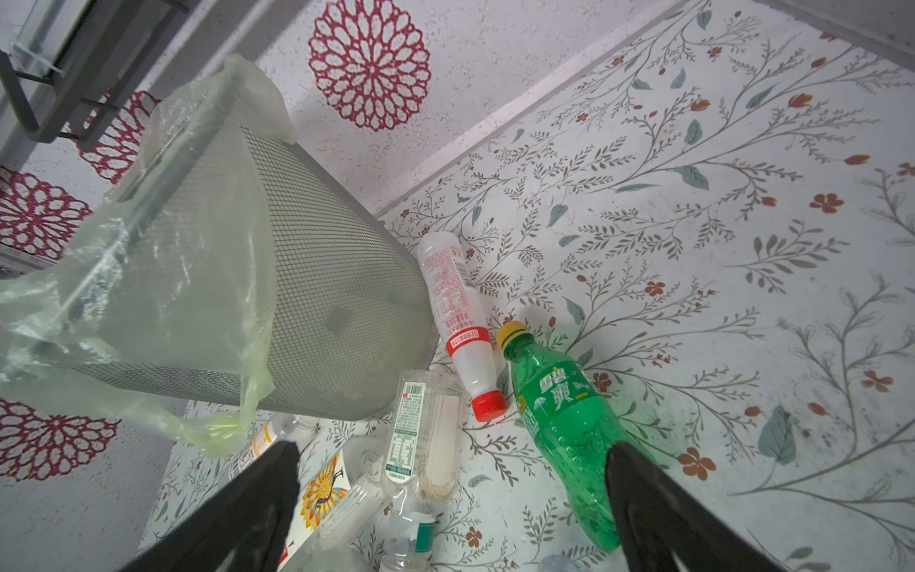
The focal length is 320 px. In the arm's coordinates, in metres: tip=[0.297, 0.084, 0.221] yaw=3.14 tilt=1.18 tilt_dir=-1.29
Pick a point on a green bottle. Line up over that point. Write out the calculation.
Green bottle: at (567, 413)
Going straight down, the gripper lands at: (590, 493)
Offset right in the picture ≈ -0.004 m
Offset up in the picture ≈ 0.043 m
Picture right, in the arm's axes = (cos(yaw), sin(yaw)) = (cos(3.14), sin(3.14)) = (-1.000, 0.002)
Picture up, in the arm's axes = (-sin(yaw), cos(yaw)) = (-0.002, -1.000)
Move = offset right × picture right + offset up × picture up = -0.004 × (-1.000, 0.002) + 0.043 × (-0.002, -1.000) = (0.004, -0.043) m
New position = tip + move = (0.297, 0.084) + (0.004, -0.043) = (0.301, 0.041) m
Length of the move = √(0.004² + (-0.043)²) = 0.043 m
Lined up before the move (within 0.02 m)? 0.043 ≥ 0.02, so no
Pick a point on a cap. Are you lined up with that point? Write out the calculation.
Cap: at (491, 408)
Going straight down, the gripper lands at: (590, 493)
Offset right in the picture ≈ -0.078 m
Offset up in the picture ≈ 0.065 m
Picture right, in the arm's axes = (cos(yaw), sin(yaw)) = (cos(3.14), sin(3.14)) = (-1.000, 0.002)
Picture up, in the arm's axes = (-sin(yaw), cos(yaw)) = (-0.002, -1.000)
Move = offset right × picture right + offset up × picture up = -0.078 × (-1.000, 0.002) + 0.065 × (-0.002, -1.000) = (0.078, -0.065) m
New position = tip + move = (0.297, 0.084) + (0.078, -0.065) = (0.375, 0.019) m
Length of the move = √(0.078² + (-0.065)²) = 0.102 m
Lined up (within 0.02 m)? 0.102 ≥ 0.02, so no
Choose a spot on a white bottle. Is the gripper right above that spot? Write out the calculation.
White bottle: at (459, 312)
Going straight down, the gripper lands at: (590, 493)
Offset right in the picture ≈ -0.093 m
Offset up in the picture ≈ 0.149 m
Picture right, in the arm's axes = (cos(yaw), sin(yaw)) = (cos(3.14), sin(3.14)) = (-1.000, 0.002)
Picture up, in the arm's axes = (-sin(yaw), cos(yaw)) = (-0.002, -1.000)
Move = offset right × picture right + offset up × picture up = -0.093 × (-1.000, 0.002) + 0.149 × (-0.002, -1.000) = (0.093, -0.149) m
New position = tip + move = (0.297, 0.084) + (0.093, -0.149) = (0.390, -0.065) m
Length of the move = √(0.093² + (-0.149)²) = 0.176 m
Lined up (within 0.02 m)? 0.176 ≥ 0.02, so no
